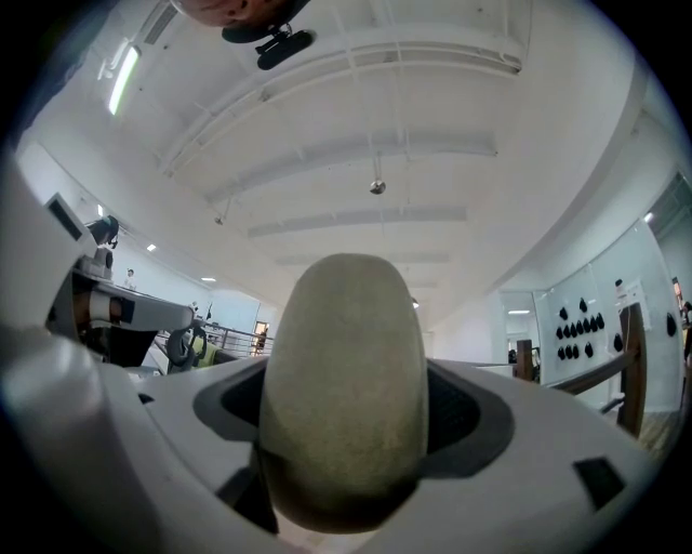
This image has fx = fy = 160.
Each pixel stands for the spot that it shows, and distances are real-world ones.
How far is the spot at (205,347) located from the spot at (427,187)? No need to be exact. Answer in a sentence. Measured in 3D, the distance from the spot at (205,347) to the spot at (427,187) is 3.5m.
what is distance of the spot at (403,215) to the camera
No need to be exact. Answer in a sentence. The z-distance from the camera to the spot at (403,215) is 3.3m.
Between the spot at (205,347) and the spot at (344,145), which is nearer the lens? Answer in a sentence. Of the spot at (344,145) and the spot at (205,347), the shallower in depth is the spot at (205,347).
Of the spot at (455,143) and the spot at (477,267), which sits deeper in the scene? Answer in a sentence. Between the spot at (477,267) and the spot at (455,143), the one that lies farther from the camera is the spot at (477,267).
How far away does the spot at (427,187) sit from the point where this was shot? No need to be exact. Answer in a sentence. The estimated depth of the spot at (427,187) from the camera is 2.5m.
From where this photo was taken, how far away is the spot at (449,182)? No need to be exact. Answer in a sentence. The spot at (449,182) appears at a camera distance of 2.3m.
